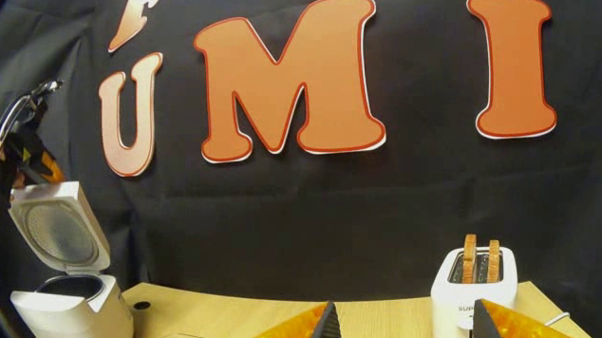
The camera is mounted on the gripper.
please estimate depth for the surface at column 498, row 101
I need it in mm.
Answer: 419 mm, roughly.
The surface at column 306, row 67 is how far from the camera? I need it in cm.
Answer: Close to 50.1 cm.
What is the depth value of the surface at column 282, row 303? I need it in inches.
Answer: Around 26.2 in.
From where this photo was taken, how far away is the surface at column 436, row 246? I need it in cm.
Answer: Somewhere near 52.0 cm.
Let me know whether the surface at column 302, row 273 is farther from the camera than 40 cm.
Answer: yes
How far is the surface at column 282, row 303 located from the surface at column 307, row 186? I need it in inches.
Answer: About 13.6 in apart.
